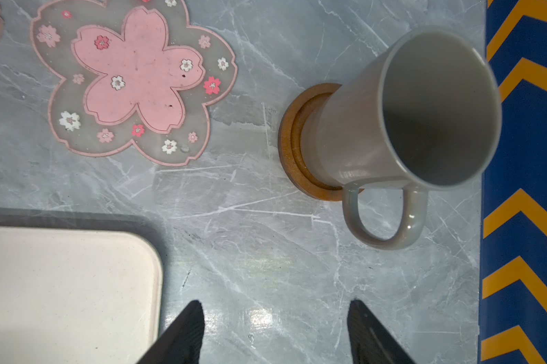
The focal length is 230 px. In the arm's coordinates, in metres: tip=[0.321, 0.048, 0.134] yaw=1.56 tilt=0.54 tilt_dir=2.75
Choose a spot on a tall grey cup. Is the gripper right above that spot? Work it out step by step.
Tall grey cup: pixel (417, 123)
Where the gripper would land: (243, 242)
Gap right in the image ≈ 0.126 m
Gap up in the image ≈ 0.094 m
Image right, in the arm's axes = (cos(yaw), sin(yaw)) = (cos(1.56), sin(1.56)) = (0.011, 1.000)
Image up, in the arm's axes = (-sin(yaw), cos(yaw)) = (-1.000, 0.011)
Move = gap right × image right + gap up × image up = 0.126 × (0.011, 1.000) + 0.094 × (-1.000, 0.011) = (-0.093, 0.127) m
Goal = tip + move = (0.321, 0.048) + (-0.093, 0.127) = (0.228, 0.175) m
Distance to move = √((-0.093)² + 0.127²) = 0.157 m
Lined up (within 0.02 m)? 0.157 ≥ 0.02, so no
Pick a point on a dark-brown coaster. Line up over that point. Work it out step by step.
Dark-brown coaster: pixel (293, 141)
Where the gripper would land: (243, 242)
Gap right in the image ≈ 0.045 m
Gap up in the image ≈ 0.088 m
Image right, in the arm's axes = (cos(yaw), sin(yaw)) = (cos(1.56), sin(1.56)) = (0.011, 1.000)
Image up, in the arm's axes = (-sin(yaw), cos(yaw)) = (-1.000, 0.011)
Move = gap right × image right + gap up × image up = 0.045 × (0.011, 1.000) + 0.088 × (-1.000, 0.011) = (-0.088, 0.046) m
Goal = tip + move = (0.321, 0.048) + (-0.088, 0.046) = (0.233, 0.094) m
Distance to move = √((-0.088)² + 0.046²) = 0.099 m
Lined up already (within 0.02 m)? 0.099 ≥ 0.02, so no
